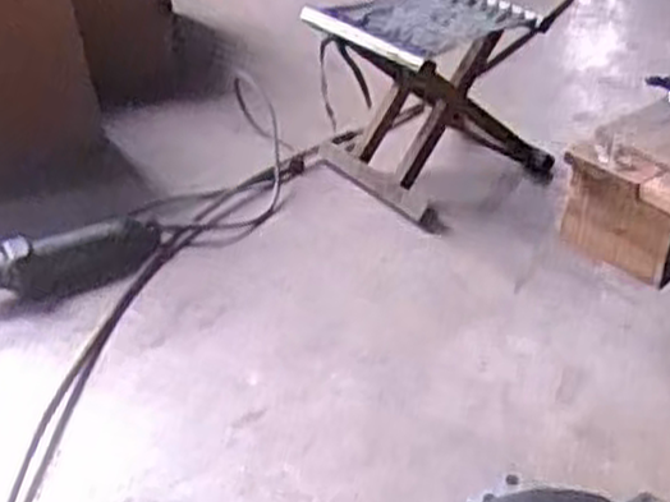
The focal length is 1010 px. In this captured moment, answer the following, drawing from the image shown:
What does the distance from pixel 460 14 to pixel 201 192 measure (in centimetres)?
47.0

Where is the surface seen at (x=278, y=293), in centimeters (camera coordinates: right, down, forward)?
(-7.5, 5.6, 135.1)

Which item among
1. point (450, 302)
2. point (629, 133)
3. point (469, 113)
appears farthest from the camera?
point (469, 113)

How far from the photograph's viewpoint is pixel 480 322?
3.925ft

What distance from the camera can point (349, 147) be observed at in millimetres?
1658

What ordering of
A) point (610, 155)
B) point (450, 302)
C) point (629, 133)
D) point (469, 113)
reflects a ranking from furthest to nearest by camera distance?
point (469, 113) → point (450, 302) → point (629, 133) → point (610, 155)

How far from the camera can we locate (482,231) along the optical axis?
141.9cm

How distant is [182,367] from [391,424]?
28.1 centimetres

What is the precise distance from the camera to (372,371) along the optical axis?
1167 mm

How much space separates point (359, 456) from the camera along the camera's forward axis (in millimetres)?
1054

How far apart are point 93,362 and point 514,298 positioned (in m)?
0.52

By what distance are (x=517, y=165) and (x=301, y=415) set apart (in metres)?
0.64

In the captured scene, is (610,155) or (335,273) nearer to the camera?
(610,155)

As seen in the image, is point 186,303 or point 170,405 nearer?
point 170,405

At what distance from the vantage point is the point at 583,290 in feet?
4.08

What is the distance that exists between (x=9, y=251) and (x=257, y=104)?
537mm

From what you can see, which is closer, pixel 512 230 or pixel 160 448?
pixel 160 448

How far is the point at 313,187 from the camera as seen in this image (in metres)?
1.52

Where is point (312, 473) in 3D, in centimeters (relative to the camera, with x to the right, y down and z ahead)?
(-2.3, 22.9, 105.0)

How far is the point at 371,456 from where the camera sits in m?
1.05

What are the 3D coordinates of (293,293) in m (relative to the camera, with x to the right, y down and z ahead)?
(-0.055, 0.056, 1.352)

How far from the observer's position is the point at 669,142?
111.7 centimetres

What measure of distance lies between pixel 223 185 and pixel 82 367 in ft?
1.36
